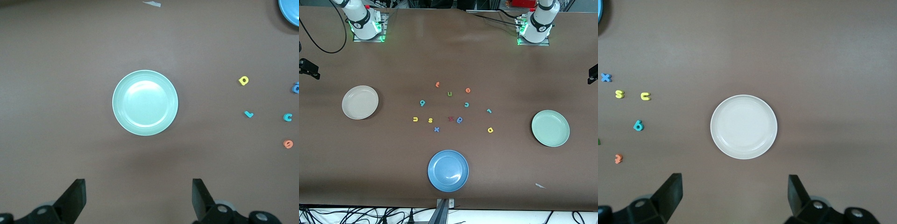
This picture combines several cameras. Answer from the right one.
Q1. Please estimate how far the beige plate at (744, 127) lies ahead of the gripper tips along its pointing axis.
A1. 15.4 in

